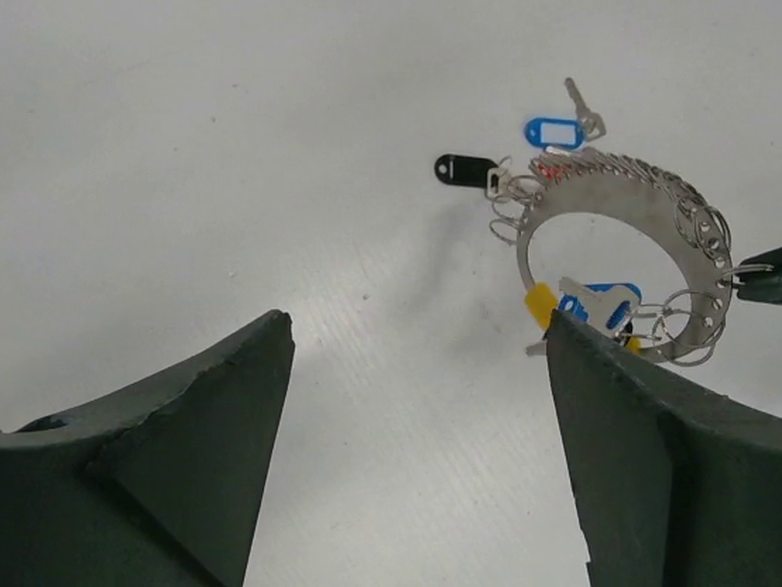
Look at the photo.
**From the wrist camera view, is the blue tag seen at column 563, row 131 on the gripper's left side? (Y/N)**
N

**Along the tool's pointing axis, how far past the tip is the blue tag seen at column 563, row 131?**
0.259 metres forward.

